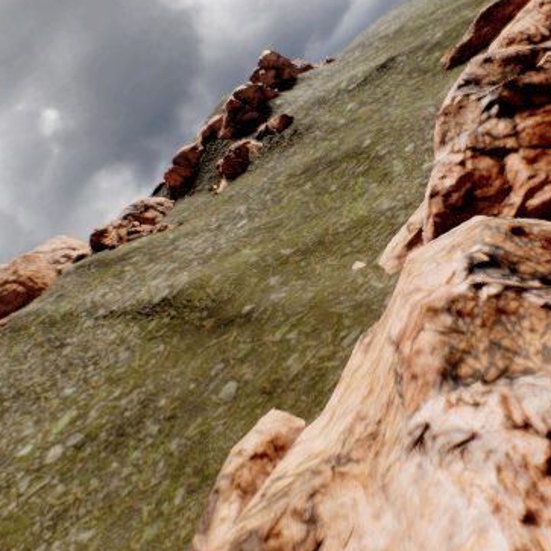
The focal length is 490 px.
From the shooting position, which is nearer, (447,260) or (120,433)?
(447,260)

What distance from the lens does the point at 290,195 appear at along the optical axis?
4826cm

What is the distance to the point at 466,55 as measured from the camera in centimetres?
4590

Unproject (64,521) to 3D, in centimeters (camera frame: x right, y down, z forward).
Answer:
(-1058, 1237, 2935)

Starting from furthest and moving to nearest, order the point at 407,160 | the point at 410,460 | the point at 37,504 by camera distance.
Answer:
the point at 407,160 → the point at 37,504 → the point at 410,460

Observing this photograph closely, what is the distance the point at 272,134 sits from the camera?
211ft

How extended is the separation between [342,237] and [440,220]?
12.4 meters

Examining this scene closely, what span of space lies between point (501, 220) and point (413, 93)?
37.2 meters

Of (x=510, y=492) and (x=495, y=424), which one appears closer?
(x=510, y=492)

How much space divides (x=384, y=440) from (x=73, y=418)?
27.5m

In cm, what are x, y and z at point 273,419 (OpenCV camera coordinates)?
(14, 628, 2336)

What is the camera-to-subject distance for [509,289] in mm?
13104

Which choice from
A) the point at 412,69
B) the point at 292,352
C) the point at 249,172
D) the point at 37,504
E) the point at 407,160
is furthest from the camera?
the point at 249,172

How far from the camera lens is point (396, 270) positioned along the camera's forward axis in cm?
2751

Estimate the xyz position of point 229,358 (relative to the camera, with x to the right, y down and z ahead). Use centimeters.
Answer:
(-250, 479, 3122)

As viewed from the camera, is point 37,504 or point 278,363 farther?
point 37,504

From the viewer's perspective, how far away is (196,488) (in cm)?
2543

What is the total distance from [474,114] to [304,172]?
27357 mm

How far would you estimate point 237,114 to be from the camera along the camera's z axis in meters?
71.6

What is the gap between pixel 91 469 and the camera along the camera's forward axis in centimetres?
3155

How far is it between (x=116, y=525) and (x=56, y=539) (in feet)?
12.5

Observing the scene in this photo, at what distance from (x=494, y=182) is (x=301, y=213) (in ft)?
74.1

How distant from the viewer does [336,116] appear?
57.3 m
